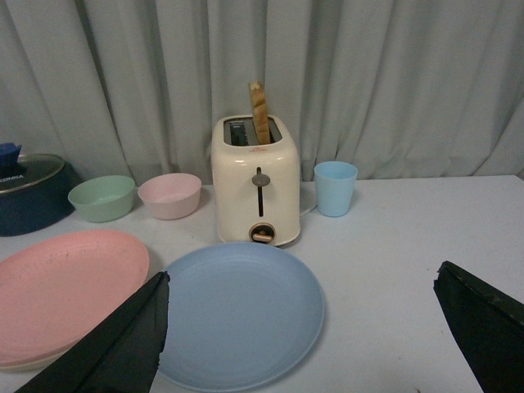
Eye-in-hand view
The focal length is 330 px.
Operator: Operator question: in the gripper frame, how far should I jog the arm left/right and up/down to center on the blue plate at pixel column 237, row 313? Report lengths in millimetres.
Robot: 39mm to the left, 256mm down
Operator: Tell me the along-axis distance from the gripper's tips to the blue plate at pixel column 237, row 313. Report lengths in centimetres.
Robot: 20.5cm
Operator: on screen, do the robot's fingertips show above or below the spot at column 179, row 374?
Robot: above
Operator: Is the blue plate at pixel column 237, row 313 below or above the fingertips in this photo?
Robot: below
